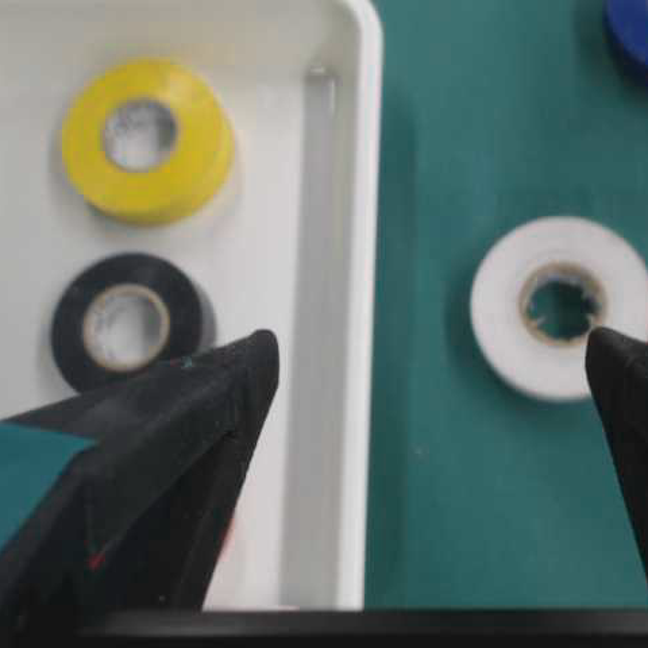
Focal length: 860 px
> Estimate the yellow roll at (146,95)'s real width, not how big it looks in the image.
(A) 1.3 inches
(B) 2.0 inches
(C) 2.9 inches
(C)
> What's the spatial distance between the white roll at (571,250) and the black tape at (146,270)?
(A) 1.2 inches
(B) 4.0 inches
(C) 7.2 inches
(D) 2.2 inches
(C)
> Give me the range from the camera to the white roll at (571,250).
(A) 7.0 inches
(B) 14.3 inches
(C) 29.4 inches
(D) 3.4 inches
(B)
